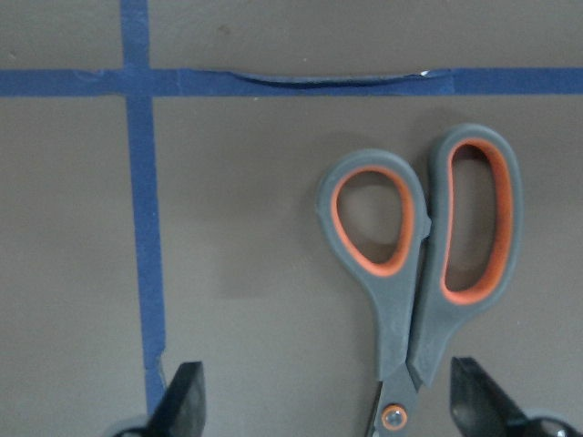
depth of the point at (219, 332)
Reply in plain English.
From where the picture was taken, the point at (219, 332) is about 17.5cm away.
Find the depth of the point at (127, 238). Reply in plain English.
From where the picture was taken, the point at (127, 238) is about 16.7cm away.
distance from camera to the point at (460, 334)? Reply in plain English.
The photo places the point at (460, 334) at a depth of 17.8cm.
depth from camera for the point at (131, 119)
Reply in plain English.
The distance between the lens and the point at (131, 119) is 15.9cm.
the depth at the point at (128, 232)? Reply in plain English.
The camera sees the point at (128, 232) at a depth of 16.7cm.
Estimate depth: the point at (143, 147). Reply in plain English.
The range from the camera to the point at (143, 147) is 16.1cm.
